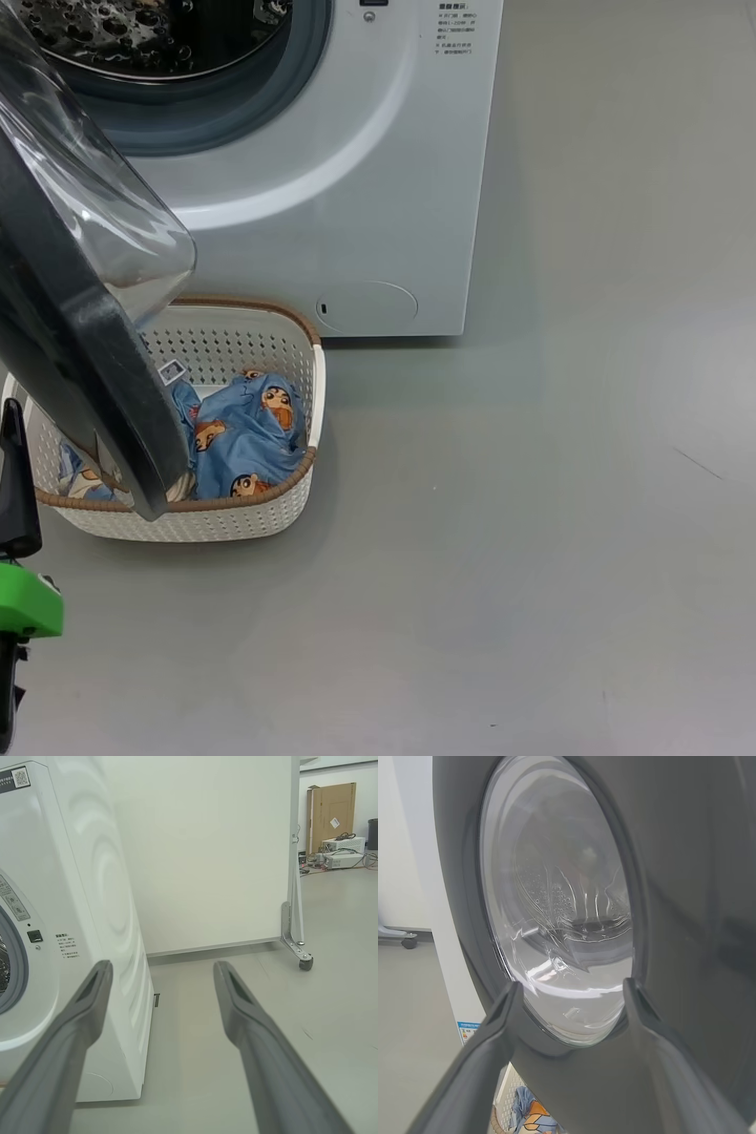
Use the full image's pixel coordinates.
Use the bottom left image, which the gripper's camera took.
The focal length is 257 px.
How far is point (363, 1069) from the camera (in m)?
0.581
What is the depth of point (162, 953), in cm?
113.4
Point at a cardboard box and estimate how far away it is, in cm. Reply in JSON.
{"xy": [329, 808], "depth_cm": 237.8}
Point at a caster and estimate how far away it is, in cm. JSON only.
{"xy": [305, 963], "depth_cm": 94.5}
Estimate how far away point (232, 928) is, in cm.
106.6
